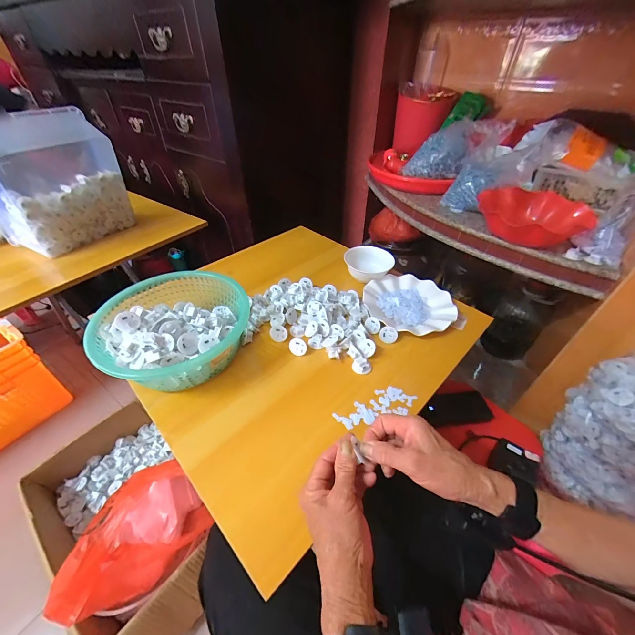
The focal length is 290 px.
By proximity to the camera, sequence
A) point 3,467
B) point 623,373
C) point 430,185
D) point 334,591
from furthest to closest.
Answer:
1. point 3,467
2. point 430,185
3. point 623,373
4. point 334,591

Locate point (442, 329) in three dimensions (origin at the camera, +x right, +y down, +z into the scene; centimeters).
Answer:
(23.8, 2.2, 55.4)

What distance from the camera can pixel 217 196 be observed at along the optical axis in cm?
93.9

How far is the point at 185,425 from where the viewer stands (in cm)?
42.3

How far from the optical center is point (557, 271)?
2.062 ft

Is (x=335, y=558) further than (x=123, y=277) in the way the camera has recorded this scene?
No

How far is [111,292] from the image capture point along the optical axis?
106.7 cm

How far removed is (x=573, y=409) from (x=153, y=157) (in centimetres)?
154.5

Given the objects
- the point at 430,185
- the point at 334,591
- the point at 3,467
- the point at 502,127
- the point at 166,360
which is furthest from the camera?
the point at 3,467

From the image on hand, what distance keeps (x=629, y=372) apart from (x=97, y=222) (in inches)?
50.19

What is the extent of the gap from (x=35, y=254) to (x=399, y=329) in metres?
0.975

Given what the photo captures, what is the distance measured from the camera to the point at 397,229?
3.491 feet

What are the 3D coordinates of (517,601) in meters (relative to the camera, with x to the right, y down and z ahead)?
(0.226, 0.321, 0.330)

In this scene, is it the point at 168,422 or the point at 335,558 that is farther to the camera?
the point at 168,422

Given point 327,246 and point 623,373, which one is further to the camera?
point 327,246

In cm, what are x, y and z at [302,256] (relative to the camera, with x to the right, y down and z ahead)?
(-4.1, -17.2, 82.4)

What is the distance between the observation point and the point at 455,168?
83.7 cm

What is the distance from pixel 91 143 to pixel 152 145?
421 millimetres

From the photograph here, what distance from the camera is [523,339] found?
1.023 metres

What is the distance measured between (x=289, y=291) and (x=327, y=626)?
495mm

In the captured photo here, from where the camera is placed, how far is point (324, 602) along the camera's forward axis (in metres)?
0.258

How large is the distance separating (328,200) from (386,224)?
1.100 ft

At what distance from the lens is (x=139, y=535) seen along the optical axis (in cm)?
64.0
